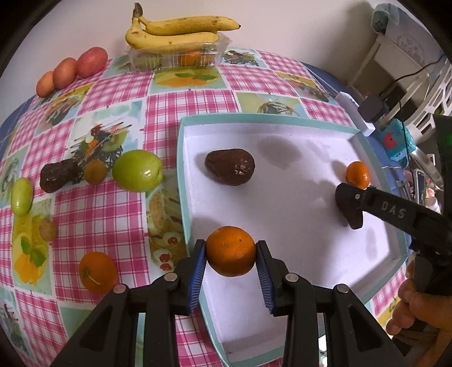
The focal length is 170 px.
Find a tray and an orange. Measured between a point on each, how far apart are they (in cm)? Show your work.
Tray: at (286, 205), depth ≈ 17.2 cm
Orange: at (229, 247), depth ≈ 10.6 cm
Difference in the image plane ≈ 6.3 cm
Depth difference = 17.2 - 10.6 = 6.6 cm
Distance = sqrt(difference in the image plane^2 + depth difference^2) = sqrt(6.3^2 + 6.6^2) = 9.1 cm
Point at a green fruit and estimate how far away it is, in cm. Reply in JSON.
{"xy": [137, 171], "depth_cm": 12.7}
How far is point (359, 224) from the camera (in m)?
0.159
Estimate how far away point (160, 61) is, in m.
0.217
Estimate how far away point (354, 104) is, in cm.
27.6
